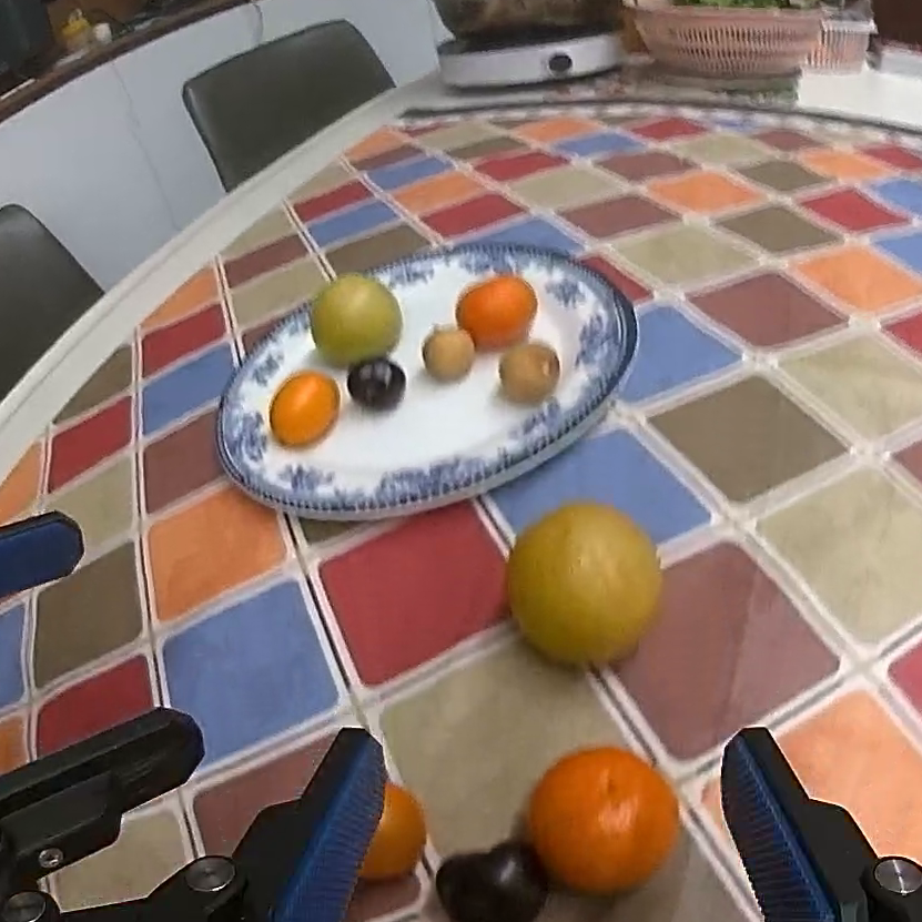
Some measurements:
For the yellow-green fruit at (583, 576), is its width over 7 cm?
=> No
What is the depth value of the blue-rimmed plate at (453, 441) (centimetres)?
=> Around 29.8 cm
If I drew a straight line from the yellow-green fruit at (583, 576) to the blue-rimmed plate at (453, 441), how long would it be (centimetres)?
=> Around 12.6 cm
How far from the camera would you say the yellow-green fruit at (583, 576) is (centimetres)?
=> Around 19.8 cm
